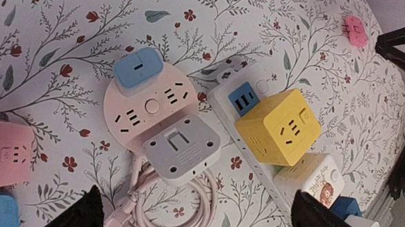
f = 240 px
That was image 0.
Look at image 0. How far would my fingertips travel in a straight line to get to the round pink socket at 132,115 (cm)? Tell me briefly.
roughly 15.4 cm
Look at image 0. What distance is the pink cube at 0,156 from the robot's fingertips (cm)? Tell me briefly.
The gap is 18.0 cm.
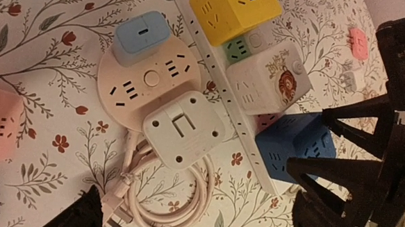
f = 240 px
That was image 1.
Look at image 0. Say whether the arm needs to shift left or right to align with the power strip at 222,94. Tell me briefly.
From what I can see, right.
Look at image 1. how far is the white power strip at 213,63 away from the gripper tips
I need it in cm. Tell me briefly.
18.0 cm in a straight line.
